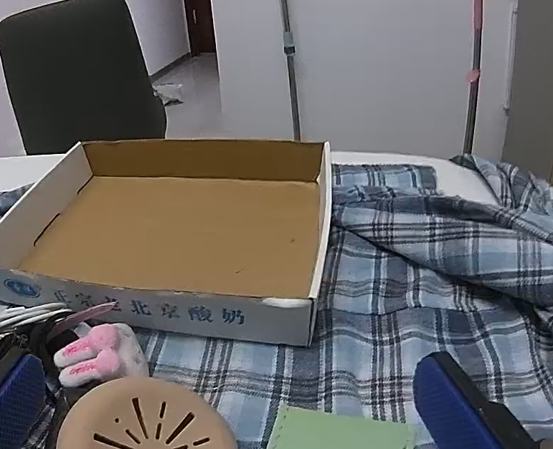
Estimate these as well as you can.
Tell me which of pixel (325, 430) and pixel (366, 166) sits nearer to the lens. Reply in plain English.
Answer: Pixel (325, 430), it seems.
I'd like to know the distance between pixel (325, 430) and pixel (366, 166). Reply in plain English.
Answer: About 0.291 meters, straight-line.
From the camera's point of view, is pixel (201, 258) or pixel (15, 145) farther away? Reply in plain English.
Answer: The farther one is pixel (15, 145).
How much further from the lens than pixel (424, 199) is pixel (4, 138)? Reply in plain English.
Answer: Roughly 1.614 meters farther from the camera.
What distance separates pixel (475, 428) from the camera? Reply in plain English.
Answer: 0.079 meters from the camera.
